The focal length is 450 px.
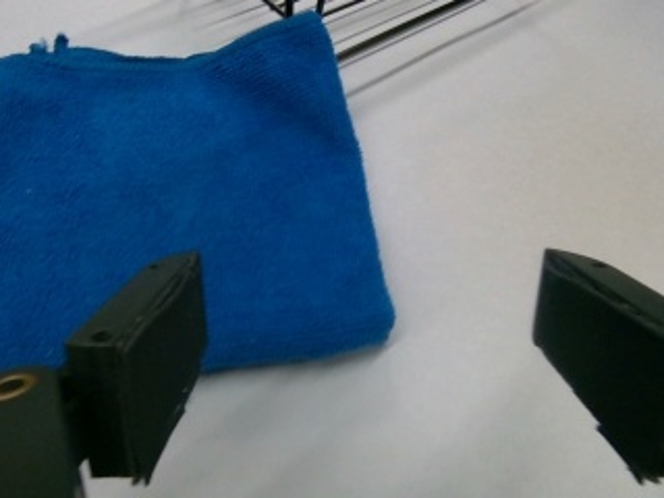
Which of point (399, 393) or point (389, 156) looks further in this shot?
point (389, 156)

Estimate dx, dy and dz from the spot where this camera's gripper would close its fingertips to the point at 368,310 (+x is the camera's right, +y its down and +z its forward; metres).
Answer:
(0.006, 0.014, 0.047)

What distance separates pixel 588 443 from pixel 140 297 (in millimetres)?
162

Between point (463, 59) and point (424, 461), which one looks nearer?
point (424, 461)

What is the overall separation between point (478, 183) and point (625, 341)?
0.513ft

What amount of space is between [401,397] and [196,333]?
98 mm

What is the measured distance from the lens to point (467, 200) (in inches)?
8.45

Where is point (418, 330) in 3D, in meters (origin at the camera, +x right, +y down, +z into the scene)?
(0.034, 0.032, 0.177)

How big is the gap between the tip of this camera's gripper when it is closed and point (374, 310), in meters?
0.050

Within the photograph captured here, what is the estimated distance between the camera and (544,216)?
21.4 centimetres

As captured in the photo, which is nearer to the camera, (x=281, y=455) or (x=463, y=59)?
(x=281, y=455)

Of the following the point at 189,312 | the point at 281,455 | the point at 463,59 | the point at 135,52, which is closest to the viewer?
the point at 189,312

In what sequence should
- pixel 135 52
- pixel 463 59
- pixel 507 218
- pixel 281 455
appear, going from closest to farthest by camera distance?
1. pixel 281 455
2. pixel 507 218
3. pixel 135 52
4. pixel 463 59

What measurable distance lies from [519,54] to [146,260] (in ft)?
0.824

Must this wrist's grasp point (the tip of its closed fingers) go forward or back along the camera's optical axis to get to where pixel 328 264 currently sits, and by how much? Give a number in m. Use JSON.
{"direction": "forward", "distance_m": 0.055}

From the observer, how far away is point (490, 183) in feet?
0.726

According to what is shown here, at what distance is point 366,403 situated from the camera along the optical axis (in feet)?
0.526

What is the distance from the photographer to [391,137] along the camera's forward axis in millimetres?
231

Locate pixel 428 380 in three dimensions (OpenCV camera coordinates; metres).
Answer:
(0.036, 0.049, 0.167)

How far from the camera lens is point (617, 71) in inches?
11.07

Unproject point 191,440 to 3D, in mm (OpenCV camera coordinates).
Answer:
(-47, 64, 148)

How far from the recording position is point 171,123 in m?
0.200

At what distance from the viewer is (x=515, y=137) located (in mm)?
240

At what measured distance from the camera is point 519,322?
0.602ft

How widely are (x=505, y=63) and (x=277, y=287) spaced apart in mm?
211

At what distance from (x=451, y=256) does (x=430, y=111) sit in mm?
92

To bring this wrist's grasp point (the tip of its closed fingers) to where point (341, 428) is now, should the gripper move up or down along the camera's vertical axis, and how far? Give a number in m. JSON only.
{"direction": "down", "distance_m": 0.054}
